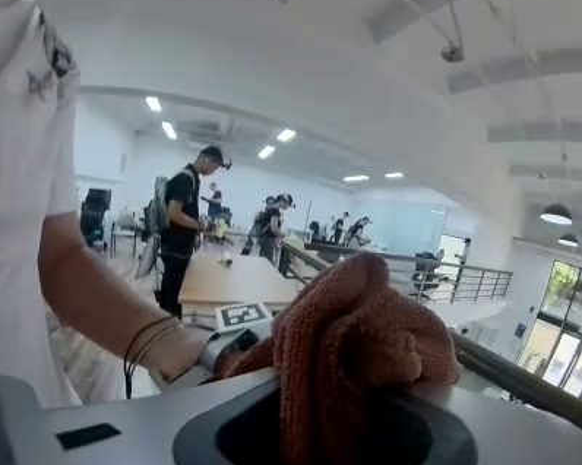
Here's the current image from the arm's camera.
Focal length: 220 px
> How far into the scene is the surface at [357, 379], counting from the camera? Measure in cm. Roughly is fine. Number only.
7
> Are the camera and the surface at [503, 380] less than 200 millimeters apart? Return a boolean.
False
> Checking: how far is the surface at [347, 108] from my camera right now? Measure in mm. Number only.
2397
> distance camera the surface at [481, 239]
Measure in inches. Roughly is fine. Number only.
157
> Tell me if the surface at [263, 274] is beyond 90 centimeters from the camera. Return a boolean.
True
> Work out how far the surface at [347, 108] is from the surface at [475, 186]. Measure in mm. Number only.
2925
